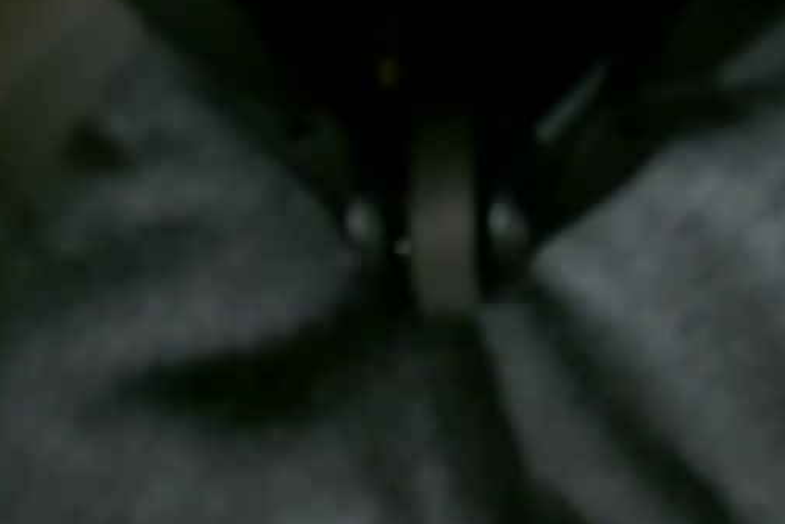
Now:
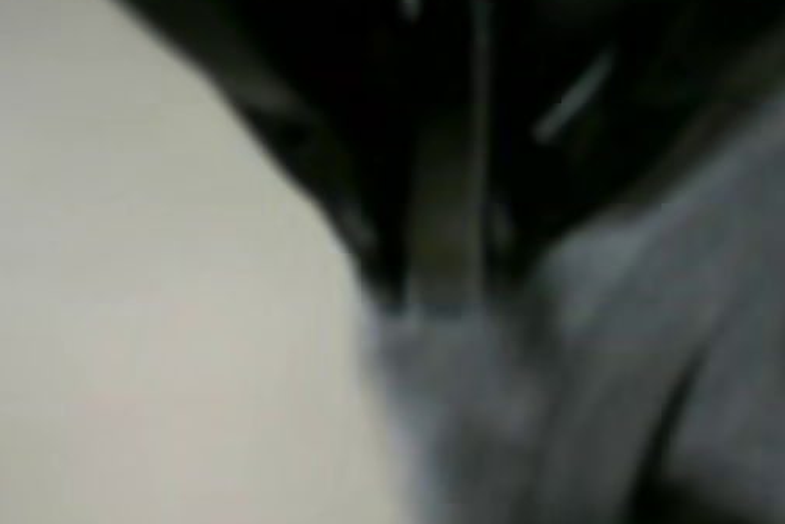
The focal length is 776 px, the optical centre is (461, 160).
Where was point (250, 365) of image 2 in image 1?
out of view
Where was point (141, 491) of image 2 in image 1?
out of view
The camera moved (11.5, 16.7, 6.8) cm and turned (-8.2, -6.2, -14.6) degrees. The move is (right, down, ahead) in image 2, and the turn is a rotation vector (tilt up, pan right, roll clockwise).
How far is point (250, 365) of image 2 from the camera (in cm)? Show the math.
In image 1: out of view, so can't triangulate
Depth by eye ~ 15.0 cm
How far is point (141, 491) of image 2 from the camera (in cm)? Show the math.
In image 1: out of view, so can't triangulate
Depth by eye ~ 15.6 cm
